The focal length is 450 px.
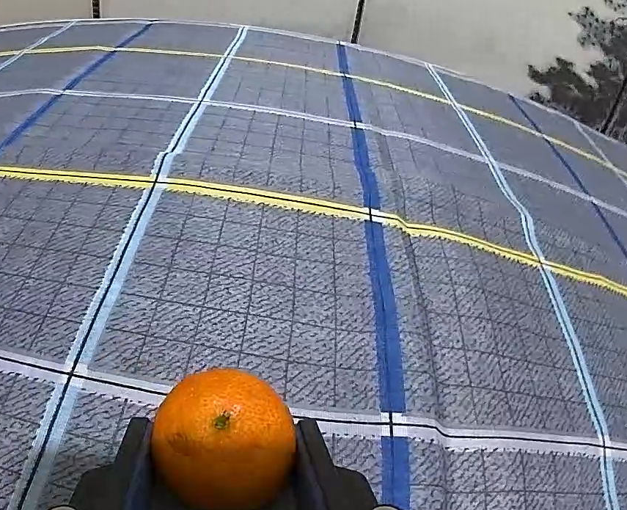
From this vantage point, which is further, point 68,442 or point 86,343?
point 86,343

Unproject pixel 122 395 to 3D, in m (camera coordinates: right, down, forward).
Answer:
(-0.058, 0.043, 0.124)

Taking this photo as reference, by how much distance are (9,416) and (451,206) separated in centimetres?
23.1

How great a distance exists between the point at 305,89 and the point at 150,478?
0.30 metres

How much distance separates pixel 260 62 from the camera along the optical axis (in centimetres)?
36.9

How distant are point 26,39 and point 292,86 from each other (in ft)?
1.02

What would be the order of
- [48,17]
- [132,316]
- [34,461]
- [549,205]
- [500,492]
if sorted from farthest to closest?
[48,17], [549,205], [132,316], [500,492], [34,461]

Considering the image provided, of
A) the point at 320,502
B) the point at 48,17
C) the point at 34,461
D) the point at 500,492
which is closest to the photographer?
the point at 320,502

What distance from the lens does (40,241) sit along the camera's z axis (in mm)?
164

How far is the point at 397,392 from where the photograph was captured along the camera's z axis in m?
0.15

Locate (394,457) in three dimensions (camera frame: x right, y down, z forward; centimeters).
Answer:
(2.7, 6.1, 12.8)

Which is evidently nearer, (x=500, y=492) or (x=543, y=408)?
(x=500, y=492)

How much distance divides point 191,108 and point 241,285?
0.529 ft

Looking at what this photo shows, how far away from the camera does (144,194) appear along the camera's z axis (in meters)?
0.20

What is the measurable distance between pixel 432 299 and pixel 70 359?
14.1 centimetres

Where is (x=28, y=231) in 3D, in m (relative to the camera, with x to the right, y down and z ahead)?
(-0.122, -0.014, 0.168)

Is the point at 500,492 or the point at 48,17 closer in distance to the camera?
the point at 500,492

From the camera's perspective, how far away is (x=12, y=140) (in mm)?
221

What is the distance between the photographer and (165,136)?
244mm

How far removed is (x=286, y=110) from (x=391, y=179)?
9.3cm

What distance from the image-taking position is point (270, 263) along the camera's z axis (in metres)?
0.18

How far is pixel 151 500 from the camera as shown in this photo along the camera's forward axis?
0.10 m

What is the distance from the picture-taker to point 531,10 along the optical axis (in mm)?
643
